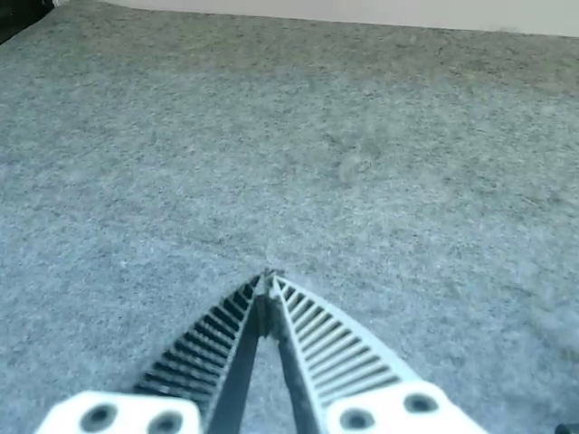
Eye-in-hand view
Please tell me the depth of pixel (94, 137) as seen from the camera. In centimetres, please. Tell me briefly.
Along the camera's viewing axis, pixel (94, 137) is 33.7 centimetres out.
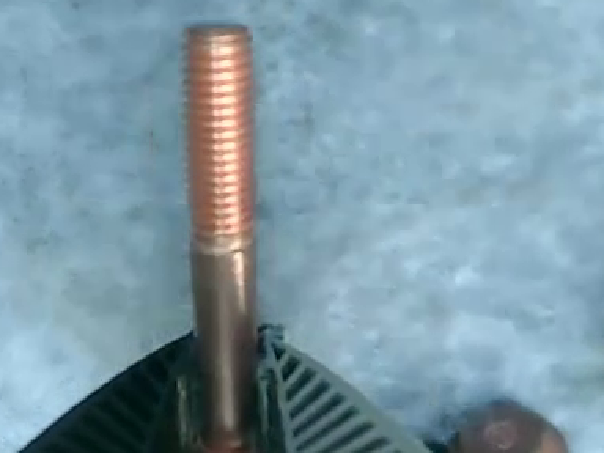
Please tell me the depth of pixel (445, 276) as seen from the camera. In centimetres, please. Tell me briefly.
Along the camera's viewing axis, pixel (445, 276) is 11.9 centimetres out.
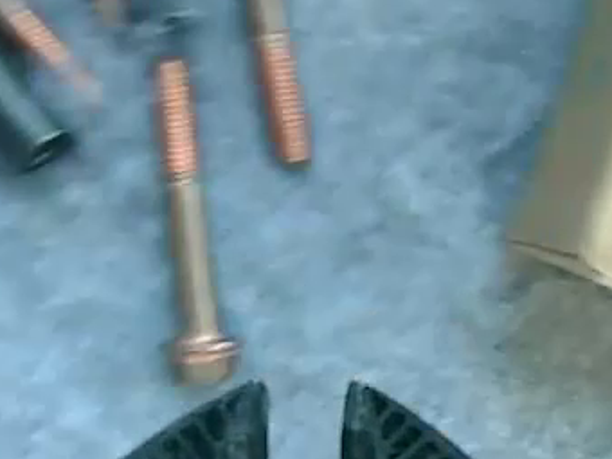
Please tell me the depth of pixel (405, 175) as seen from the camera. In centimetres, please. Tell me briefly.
Along the camera's viewing axis, pixel (405, 175) is 19.4 centimetres out.
